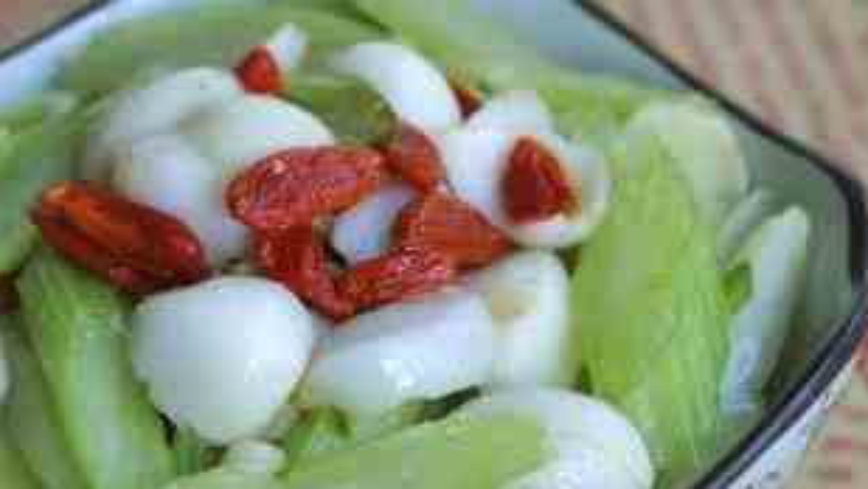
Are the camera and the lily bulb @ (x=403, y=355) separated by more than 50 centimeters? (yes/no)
No

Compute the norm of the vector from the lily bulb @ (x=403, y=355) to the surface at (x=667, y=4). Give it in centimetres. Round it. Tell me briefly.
Somewhere around 14 centimeters.

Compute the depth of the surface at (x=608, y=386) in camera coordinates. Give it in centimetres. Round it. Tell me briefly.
It's about 39 centimeters away.

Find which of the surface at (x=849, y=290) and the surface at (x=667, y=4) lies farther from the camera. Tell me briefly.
The surface at (x=667, y=4), by depth.

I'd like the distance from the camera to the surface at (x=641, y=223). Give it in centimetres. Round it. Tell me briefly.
40 centimeters or so.

